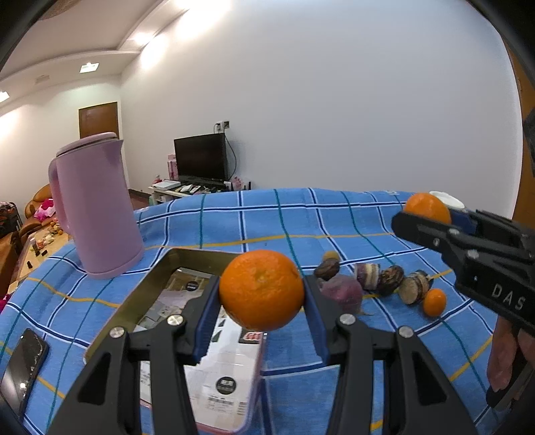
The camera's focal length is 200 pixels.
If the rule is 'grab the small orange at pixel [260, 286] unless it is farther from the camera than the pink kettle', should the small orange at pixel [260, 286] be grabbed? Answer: yes
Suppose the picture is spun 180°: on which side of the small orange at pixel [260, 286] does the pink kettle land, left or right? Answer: right
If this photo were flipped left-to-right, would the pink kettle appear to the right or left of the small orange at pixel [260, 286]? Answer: right
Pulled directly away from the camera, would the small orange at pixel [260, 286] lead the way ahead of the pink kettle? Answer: no
